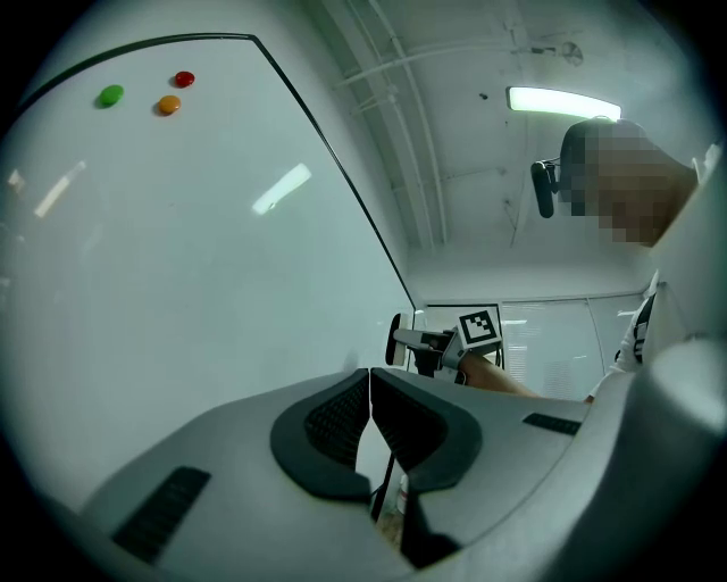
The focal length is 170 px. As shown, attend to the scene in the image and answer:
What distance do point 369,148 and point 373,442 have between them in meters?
2.25

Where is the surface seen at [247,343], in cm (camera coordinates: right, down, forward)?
(-14.7, 6.9, 18.5)

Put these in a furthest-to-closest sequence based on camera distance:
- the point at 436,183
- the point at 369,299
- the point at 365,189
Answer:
the point at 436,183, the point at 365,189, the point at 369,299

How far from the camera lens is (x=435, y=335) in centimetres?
28.2

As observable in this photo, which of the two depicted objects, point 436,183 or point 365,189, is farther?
point 436,183

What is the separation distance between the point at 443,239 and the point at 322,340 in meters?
2.75

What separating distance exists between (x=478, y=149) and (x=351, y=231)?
7.409ft

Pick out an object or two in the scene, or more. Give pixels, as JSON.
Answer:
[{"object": "whiteboard", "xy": [170, 250]}]

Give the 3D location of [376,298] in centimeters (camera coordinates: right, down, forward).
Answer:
(3.7, 3.0, 52.0)

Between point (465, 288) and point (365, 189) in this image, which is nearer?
point (365, 189)

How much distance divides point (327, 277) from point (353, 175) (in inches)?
49.12

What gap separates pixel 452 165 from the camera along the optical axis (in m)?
1.71

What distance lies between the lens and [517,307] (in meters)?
1.77

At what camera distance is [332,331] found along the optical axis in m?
0.33

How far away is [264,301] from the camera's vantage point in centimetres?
21.3

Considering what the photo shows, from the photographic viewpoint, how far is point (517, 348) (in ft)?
5.10

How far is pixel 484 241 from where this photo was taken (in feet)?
7.91

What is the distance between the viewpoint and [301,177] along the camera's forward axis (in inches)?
10.88
